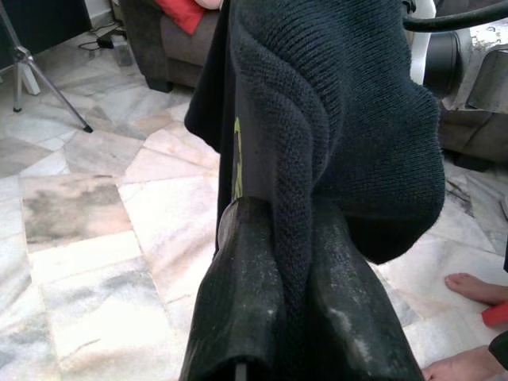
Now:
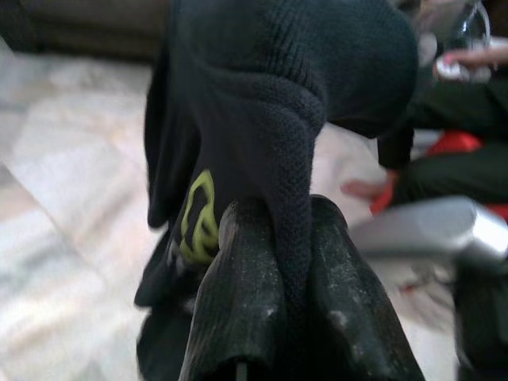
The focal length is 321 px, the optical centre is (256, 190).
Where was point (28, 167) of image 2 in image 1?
[133, 190]
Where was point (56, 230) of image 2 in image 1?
[140, 256]
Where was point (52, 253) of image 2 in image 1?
[131, 279]
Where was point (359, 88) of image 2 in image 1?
on the gripper
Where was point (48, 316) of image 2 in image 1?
[112, 343]
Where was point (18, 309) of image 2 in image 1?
[90, 328]
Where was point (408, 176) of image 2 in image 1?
out of view
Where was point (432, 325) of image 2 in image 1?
out of view
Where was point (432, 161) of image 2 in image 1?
out of view
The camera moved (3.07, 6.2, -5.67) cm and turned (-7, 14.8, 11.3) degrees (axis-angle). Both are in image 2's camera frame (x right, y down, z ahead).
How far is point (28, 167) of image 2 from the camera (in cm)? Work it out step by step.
In image 1: (133, 190)
Lens distortion: small
Without the rotation = (133, 190) rotated by (7, -14.8, -11.3) degrees = (23, 185)
Disparity in y = 185 - 167 = 18 px
Pixels from centre = 185 - 190 = -5 px
Depth = (focal length * move down - pixels from centre * move ahead) / disparity = (321 * 6.2 - (-5) * (-5.67)) / 18 = (1990.2 - 28.35) / 18 = 1961.85 / 18 = 109.0 cm
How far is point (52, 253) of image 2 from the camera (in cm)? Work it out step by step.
In image 1: (131, 279)
Lens distortion: small
Without the rotation = (131, 279) rotated by (7, -14.8, -11.3) degrees = (49, 281)
Disparity in y = 281 - 253 = 28 px
Pixels from centre = 281 - 190 = 91 px
Depth = (focal length * move down - pixels from centre * move ahead) / disparity = (321 * 6.2 - 91 * (-5.67)) / 28 = (1990.2 - (-515.97)) / 28 = 2506.17 / 28 = 89.5 cm
